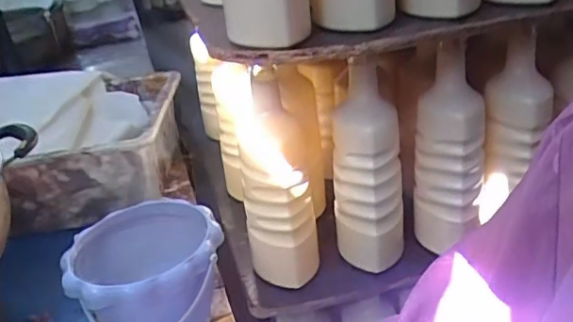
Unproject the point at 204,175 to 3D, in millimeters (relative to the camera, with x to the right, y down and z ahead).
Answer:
(-127, 23, 894)

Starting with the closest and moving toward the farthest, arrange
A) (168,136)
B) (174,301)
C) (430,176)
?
(174,301) < (430,176) < (168,136)

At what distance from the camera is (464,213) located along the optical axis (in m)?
0.598

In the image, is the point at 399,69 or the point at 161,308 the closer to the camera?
the point at 161,308

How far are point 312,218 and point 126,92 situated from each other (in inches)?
24.96

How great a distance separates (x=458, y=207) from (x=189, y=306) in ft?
0.951

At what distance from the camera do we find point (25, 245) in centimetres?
79.6

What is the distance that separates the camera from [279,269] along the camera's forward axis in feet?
2.005

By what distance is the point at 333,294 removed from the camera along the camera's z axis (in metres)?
0.604

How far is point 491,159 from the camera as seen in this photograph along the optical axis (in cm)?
60.2

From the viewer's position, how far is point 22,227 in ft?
2.760

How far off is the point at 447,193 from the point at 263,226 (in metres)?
0.193

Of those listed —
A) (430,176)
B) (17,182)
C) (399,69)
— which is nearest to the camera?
(430,176)

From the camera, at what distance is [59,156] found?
0.763 metres

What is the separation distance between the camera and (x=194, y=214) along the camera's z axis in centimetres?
63.5

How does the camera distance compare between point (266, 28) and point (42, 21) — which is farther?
point (42, 21)

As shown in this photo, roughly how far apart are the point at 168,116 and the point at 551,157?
30.24 inches

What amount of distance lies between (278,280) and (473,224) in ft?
0.708

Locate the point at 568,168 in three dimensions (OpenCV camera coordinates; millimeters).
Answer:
(126, 3, 255)

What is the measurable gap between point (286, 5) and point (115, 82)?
71.5cm

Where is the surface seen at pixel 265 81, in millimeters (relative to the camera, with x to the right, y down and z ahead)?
(-20, -75, 539)

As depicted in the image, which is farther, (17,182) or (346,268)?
(17,182)

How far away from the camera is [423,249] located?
653mm
